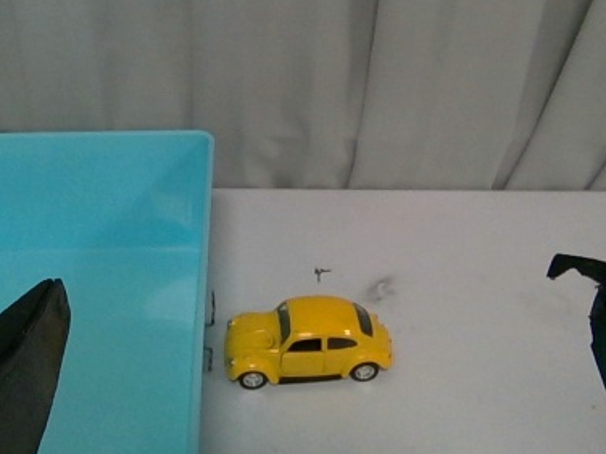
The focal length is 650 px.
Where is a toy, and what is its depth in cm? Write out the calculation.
Pixel: (318, 337)
Edges: (227, 346), (387, 334)
Span in the image = sqrt((387 - 227)^2 + (346 - 334)^2) = 160 px
Real span ≈ 10.0 cm
Depth = focal length * real span / span in the image = 650 * 10.0 / 160 = 40.6 cm
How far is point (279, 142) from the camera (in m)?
0.54
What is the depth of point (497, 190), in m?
0.59
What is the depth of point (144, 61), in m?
0.49
